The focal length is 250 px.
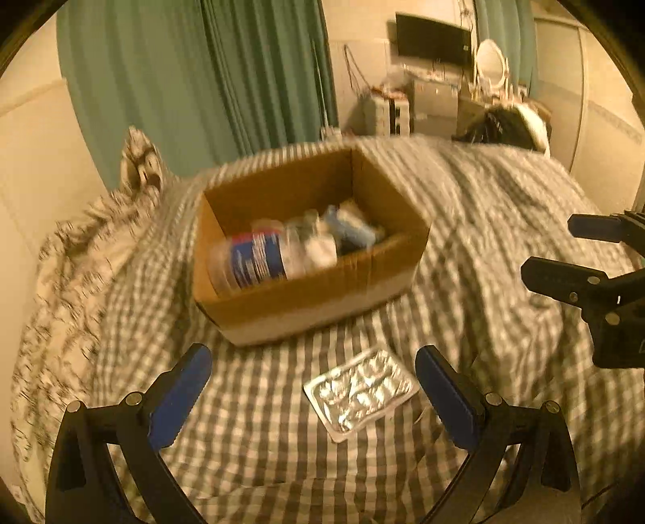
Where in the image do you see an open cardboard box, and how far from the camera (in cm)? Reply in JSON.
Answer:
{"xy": [323, 300], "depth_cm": 22.2}

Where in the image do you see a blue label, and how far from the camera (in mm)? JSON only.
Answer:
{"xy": [258, 260], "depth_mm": 224}

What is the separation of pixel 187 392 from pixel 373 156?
52.8 cm

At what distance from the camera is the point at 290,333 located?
25.5cm

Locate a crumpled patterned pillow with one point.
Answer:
(81, 258)

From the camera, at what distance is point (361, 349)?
0.832 ft

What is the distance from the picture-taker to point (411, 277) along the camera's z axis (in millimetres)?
254

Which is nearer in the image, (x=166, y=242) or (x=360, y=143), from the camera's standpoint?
(x=166, y=242)

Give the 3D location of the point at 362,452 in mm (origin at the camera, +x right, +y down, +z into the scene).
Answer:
(46, 163, 183)

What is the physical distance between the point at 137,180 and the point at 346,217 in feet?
1.55

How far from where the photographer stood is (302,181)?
33.2 centimetres

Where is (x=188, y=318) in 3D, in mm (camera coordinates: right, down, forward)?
(-170, 59, 308)

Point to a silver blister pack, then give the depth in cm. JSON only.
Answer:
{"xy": [361, 393], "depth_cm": 21.9}

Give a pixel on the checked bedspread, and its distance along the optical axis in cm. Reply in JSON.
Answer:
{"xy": [262, 443], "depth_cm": 19.2}

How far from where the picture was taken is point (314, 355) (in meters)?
0.26

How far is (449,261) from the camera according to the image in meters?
0.26

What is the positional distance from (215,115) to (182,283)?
1.75 meters

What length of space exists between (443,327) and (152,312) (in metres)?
0.36

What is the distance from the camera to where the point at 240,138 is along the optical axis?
6.199 feet

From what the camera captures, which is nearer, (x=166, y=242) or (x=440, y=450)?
(x=440, y=450)

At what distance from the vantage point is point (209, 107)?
1364 mm

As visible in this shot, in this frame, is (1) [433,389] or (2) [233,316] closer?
(1) [433,389]
